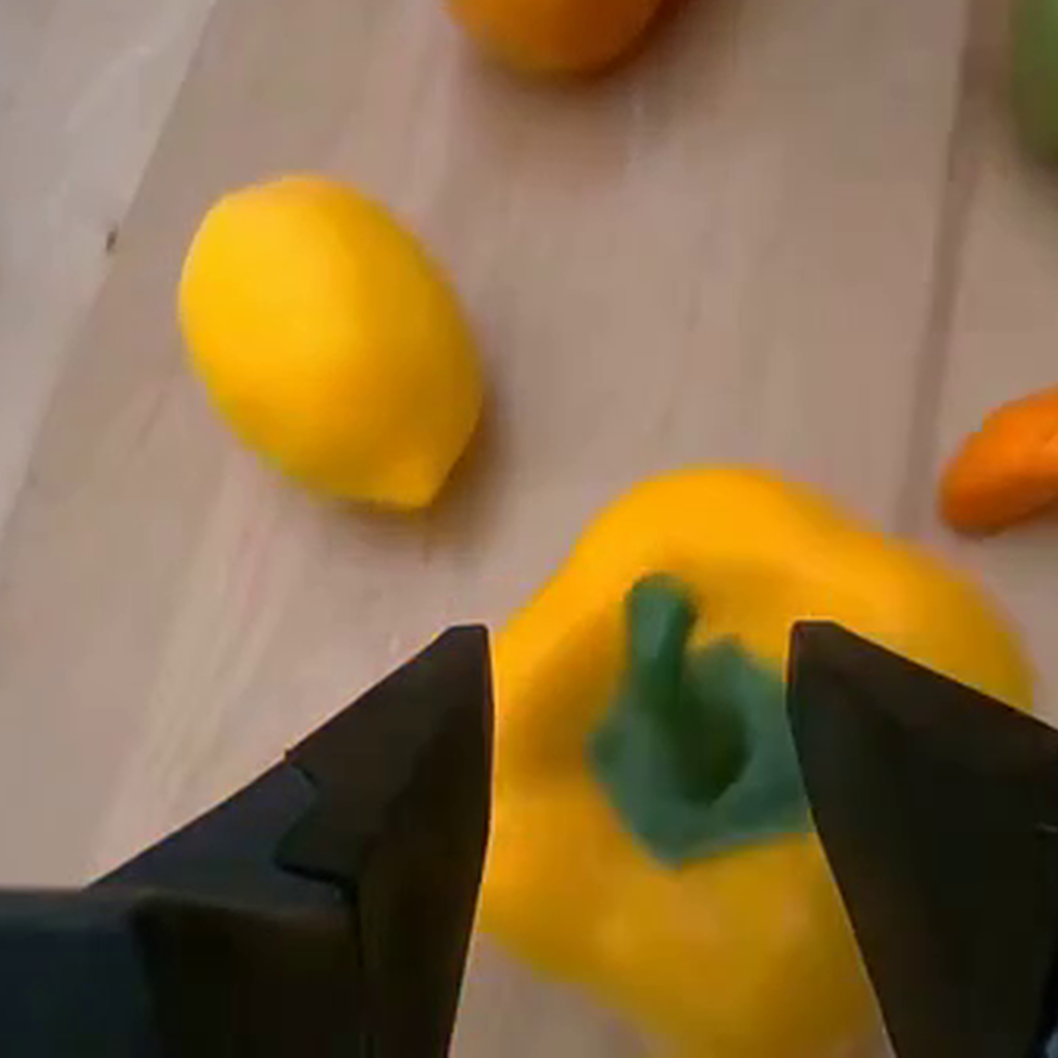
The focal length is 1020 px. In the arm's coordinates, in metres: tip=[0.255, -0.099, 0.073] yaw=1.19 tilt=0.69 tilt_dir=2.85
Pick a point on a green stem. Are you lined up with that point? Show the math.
Green stem: at (737, 727)
Spot straight below the gripper: (633, 697)
Error right in the picture ≈ 0.012 m
Error up in the picture ≈ -0.003 m
Picture right, in the arm's axes = (cos(yaw), sin(yaw)) = (cos(1.19), sin(1.19)) = (0.372, 0.928)
Picture up, in the arm's axes = (-sin(yaw), cos(yaw)) = (-0.928, 0.372)
Move = error right * picture right + error up * picture up = 0.012 * (0.372, 0.928) + (-0.003) * (-0.928, 0.372) = (0.007, 0.010) m
Goal = tip + move = (0.255, -0.099) + (0.007, 0.010) = (0.262, -0.089) m
Distance to move = sqrt(0.007^2 + 0.010^2) = 0.012 m
Lined up (within 0.02 m)? 0.012 < 0.02, so yes
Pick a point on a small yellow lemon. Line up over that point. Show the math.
Small yellow lemon: at (330, 342)
Spot straight below the gripper: (633, 697)
Error right in the picture ≈ -0.049 m
Error up in the picture ≈ 0.066 m
Picture right, in the arm's axes = (cos(yaw), sin(yaw)) = (cos(1.19), sin(1.19)) = (0.372, 0.928)
Picture up, in the arm's axes = (-sin(yaw), cos(yaw)) = (-0.928, 0.372)
Move = error right * picture right + error up * picture up = -0.049 * (0.372, 0.928) + 0.066 * (-0.928, 0.372) = (-0.079, -0.021) m
Goal = tip + move = (0.255, -0.099) + (-0.079, -0.021) = (0.176, -0.120) m
Distance to move = sqrt((-0.079)^2 + (-0.021)^2) = 0.082 m
Lined up to begin with (within 0.02 m)? 0.082 >= 0.02, so no
